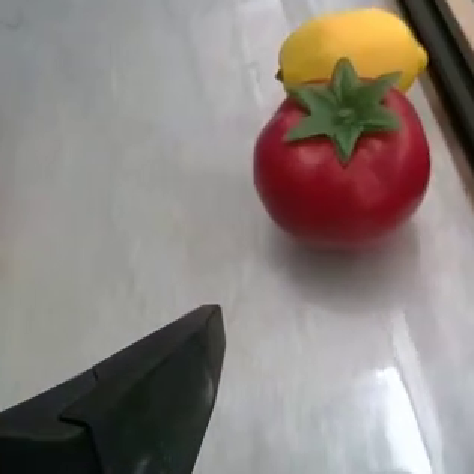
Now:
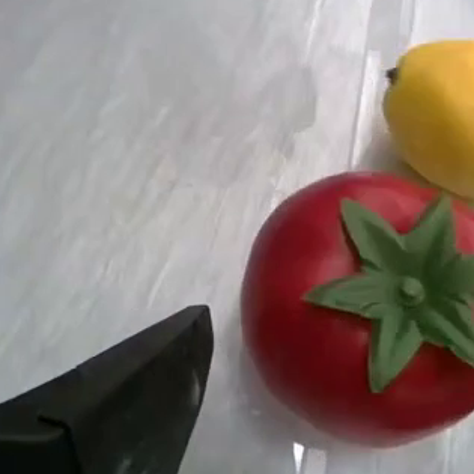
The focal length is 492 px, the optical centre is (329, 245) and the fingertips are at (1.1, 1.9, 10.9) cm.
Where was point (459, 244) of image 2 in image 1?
[359, 76]
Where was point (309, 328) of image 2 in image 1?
[293, 156]
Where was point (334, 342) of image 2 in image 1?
[310, 155]
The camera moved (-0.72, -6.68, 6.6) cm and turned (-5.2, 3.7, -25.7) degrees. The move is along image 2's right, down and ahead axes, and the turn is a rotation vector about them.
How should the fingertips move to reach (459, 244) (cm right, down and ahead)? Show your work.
Match in image 1: (359, 76)
Lens distortion: small
Corrected for the turn = (359, 76) rotated by (5.2, -3.7, 25.7) degrees = (411, 51)
Parallax in y = 51 − 244 = -193 px
Pixels from centre = 51 − 245 = -194 px
Depth = (focal length × move down − pixels from centre × move ahead) ÷ parallax = (492 × (-6.68) − (-194) × 6.6) ÷ (-193) = (-3286.56 − (-1280.4)) ÷ (-193) = -2006.16 ÷ (-193) = 10.4 cm
Right of the camera = (x − centre x) × depth ÷ focal length = (459 − 329) × 10.4 ÷ 492 = 2.7 cm
Down from the camera = (y − centre y) × depth ÷ focal length = (244 − 245) × 10.4 ÷ 492 = 0.0 cm
Offset = (right, down, depth) − fingertips = (2.7, 0.0, 10.4) − (1.1, 1.9, 10.9) = (1.6, -1.9, -0.5) cm
Would the fingertips close on that exact spot? no
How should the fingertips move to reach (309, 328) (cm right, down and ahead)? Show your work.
Match in image 1: (293, 156)
Lens distortion: small
Corrected for the turn = (293, 156) rotated by (5.2, -3.7, 25.7) degrees = (314, 96)
Parallax in y = 96 − 328 = -232 px
Pixels from centre = 96 − 245 = -149 px
Depth = (focal length × move down − pixels from centre × move ahead) ÷ parallax = (492 × (-6.68) − (-149) × 6.6) ÷ (-232) = (-3286.56 − (-983.4)) ÷ (-232) = -2303.16 ÷ (-232) = 9.9 cm
Right of the camera = (x − centre x) × depth ÷ focal length = (309 − 329) × 9.9 ÷ 492 = -0.4 cm
Down from the camera = (y − centre y) × depth ÷ focal length = (328 − 245) × 9.9 ÷ 492 = 1.7 cm
Offset = (right, down, depth) − fingertips = (-0.4, 1.7, 9.9) − (1.1, 1.9, 10.9) = (-1.5, -0.2, -1.0) cm
Would the fingertips close on that exact spot? yes
